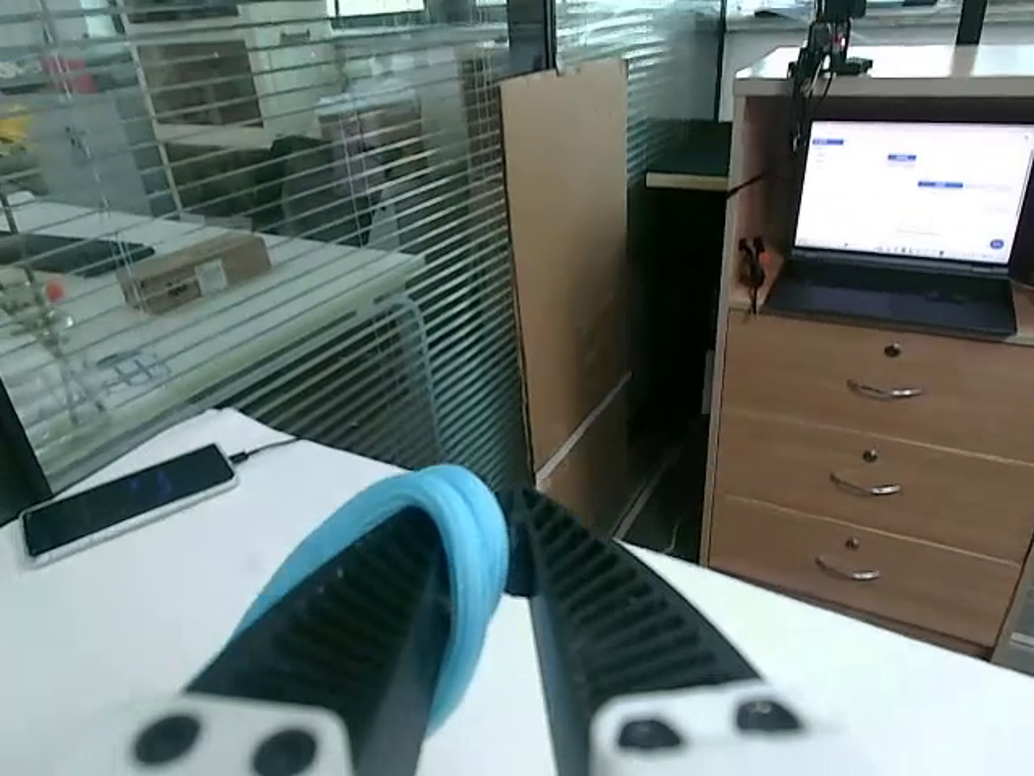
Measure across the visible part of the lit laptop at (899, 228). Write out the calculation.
Real size ≈ 31.4 cm
Endpoints: (890, 322), (911, 123)
Apparent size = √((911 - 890)² + (322 - 123)²) = 200 px
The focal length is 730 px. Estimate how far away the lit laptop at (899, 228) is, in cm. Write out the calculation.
Distance from the camera = focal length · real size / apparent size = 730 · 31.4 / 200 = 114.6 cm
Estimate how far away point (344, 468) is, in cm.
66.9
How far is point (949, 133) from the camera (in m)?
1.101
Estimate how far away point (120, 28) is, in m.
0.665
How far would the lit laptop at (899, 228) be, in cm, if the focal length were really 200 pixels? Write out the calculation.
Distance from the camera = focal length · real size / apparent size = 200 · 31.4 / 200 = 31.4 cm
